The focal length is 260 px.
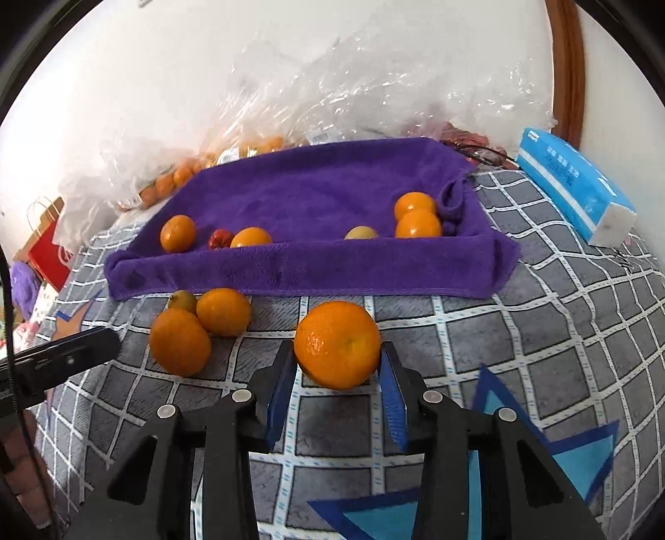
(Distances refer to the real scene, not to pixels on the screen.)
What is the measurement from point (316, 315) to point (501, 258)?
135mm

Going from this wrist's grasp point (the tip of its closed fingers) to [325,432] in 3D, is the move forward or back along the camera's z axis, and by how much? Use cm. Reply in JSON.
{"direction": "back", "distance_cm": 1.9}

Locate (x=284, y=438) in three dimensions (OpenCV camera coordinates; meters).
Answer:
(-0.026, 0.078, 0.110)

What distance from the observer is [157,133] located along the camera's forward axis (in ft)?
1.294

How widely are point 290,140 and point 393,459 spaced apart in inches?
15.23

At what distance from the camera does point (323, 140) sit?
0.313 m

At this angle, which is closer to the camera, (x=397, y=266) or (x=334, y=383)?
(x=334, y=383)

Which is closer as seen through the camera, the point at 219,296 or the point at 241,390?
the point at 241,390

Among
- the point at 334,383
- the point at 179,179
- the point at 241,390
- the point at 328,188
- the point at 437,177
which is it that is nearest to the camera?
the point at 241,390

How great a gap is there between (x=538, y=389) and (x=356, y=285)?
5.02 inches

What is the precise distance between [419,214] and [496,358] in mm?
102

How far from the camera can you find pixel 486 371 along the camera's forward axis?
115 mm

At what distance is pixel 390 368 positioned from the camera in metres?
0.096

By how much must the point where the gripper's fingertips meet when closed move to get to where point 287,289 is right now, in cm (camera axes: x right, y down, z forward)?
(-3.4, -3.2, 3.8)

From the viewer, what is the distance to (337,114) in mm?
287

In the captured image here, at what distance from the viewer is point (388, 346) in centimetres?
10.8

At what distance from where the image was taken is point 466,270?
0.455ft

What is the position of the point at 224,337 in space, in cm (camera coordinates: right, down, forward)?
(-7.6, 3.6, 15.8)

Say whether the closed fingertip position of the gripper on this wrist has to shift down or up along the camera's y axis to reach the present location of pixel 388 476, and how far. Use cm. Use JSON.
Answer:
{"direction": "down", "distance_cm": 5.1}

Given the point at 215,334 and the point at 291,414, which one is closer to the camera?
the point at 291,414

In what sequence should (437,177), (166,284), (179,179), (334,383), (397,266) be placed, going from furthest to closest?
1. (179,179)
2. (437,177)
3. (166,284)
4. (397,266)
5. (334,383)

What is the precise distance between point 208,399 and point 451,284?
0.162 meters

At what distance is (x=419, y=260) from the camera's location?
0.144 metres

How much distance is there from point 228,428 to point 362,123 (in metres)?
0.350

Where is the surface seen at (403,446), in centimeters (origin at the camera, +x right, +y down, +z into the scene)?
(2.0, 4.9, 6.4)

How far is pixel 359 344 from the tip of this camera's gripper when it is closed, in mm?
30

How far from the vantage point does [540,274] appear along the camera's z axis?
14.6cm
